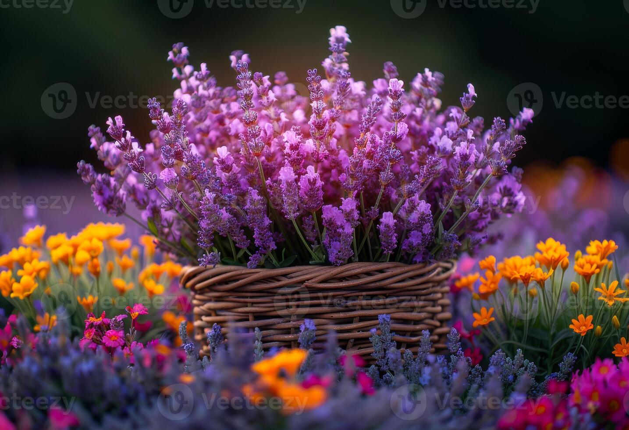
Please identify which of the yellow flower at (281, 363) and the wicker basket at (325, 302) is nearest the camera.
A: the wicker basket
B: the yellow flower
B
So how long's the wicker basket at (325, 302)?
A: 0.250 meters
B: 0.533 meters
A
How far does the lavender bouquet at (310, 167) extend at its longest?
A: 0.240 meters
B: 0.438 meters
B
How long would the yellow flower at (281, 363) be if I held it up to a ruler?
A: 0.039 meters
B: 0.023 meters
A
